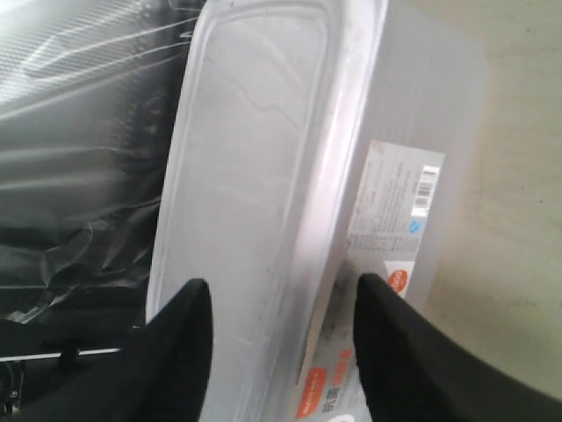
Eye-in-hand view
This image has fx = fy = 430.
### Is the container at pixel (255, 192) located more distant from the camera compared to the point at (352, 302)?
yes

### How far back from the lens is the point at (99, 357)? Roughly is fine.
26 centimeters

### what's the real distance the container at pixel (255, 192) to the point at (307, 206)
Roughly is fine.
3 centimeters

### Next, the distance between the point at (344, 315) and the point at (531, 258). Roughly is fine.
6 centimeters

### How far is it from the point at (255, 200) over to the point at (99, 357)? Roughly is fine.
18 centimeters

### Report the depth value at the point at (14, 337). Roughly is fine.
24 centimeters

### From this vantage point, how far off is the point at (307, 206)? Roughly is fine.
12 centimeters

